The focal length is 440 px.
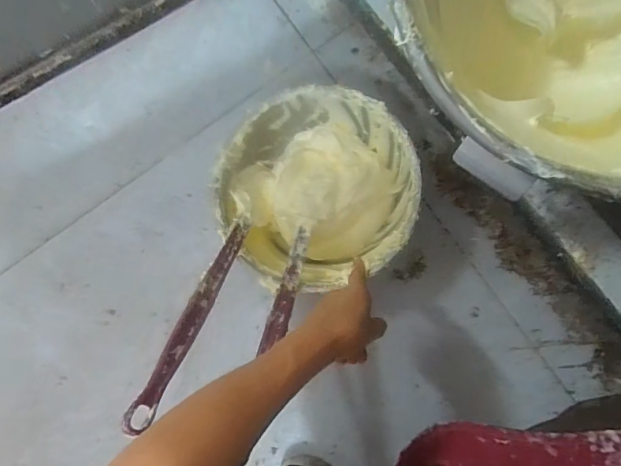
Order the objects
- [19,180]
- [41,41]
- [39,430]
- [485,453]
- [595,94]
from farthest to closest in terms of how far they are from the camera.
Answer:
[19,180], [39,430], [41,41], [595,94], [485,453]

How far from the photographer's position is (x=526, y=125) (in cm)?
33.2

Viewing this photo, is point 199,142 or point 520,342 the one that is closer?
point 520,342

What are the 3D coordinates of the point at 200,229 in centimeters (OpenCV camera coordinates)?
(-17.9, -0.6, 71.7)

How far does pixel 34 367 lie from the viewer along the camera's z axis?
28.37 inches

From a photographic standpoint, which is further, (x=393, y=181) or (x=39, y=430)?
(x=39, y=430)

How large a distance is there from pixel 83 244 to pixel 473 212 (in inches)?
24.65

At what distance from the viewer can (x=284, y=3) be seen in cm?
73.7

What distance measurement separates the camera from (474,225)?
2.173 ft

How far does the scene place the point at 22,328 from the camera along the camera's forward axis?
0.733 metres

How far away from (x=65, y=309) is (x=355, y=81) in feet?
1.961

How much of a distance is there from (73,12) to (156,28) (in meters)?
0.216

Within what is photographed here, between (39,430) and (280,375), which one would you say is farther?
(39,430)

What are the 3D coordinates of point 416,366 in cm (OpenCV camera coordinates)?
(15.2, 19.2, 63.3)

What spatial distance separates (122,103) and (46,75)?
161 mm

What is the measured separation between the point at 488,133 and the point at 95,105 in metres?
0.695

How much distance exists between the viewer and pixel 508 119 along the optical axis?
0.330 m

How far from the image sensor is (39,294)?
73.4 cm

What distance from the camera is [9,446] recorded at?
0.704 metres

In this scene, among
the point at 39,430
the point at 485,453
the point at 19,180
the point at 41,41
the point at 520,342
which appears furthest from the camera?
the point at 19,180

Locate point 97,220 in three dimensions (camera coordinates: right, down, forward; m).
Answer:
(-0.352, -0.021, 0.729)

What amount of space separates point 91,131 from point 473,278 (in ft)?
2.210

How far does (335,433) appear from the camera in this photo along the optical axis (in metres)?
0.630
